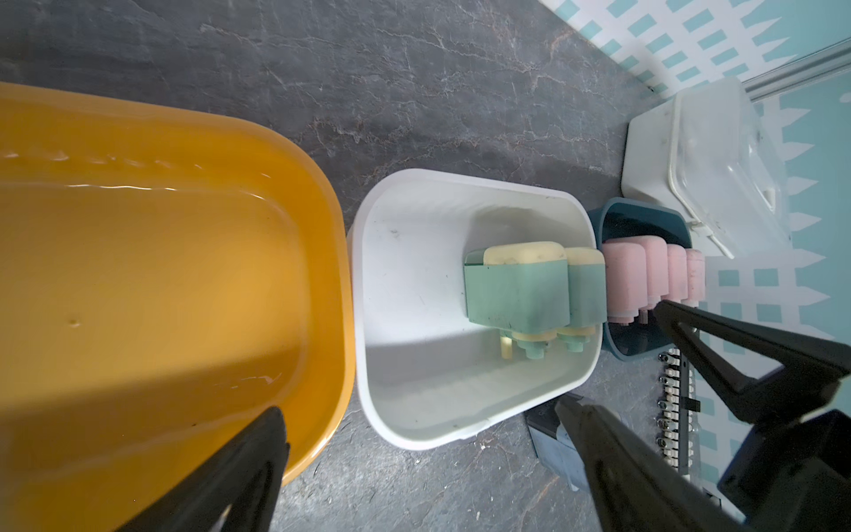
The end-effector-frame vertical offset from the gripper line to the orange-yellow bin at (162, 258) comes out to 0.5 inches up.
From the end effector fingertips to the white bin at (405, 258) it is 6.5 inches.
Measured along the approach axis, the fingertips are short of the orange-yellow bin at (162, 258) by 3.4 inches.
The lateral correction needed for the orange-yellow bin at (162, 258) is to the left.
